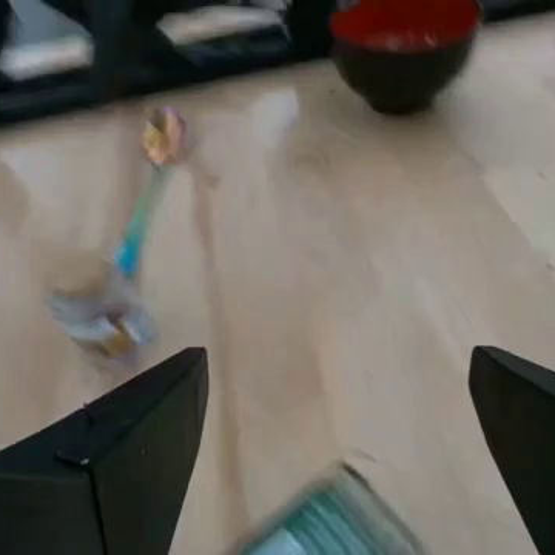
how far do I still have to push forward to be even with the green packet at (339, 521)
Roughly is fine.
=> 0.03 m
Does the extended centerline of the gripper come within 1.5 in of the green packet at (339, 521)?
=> no
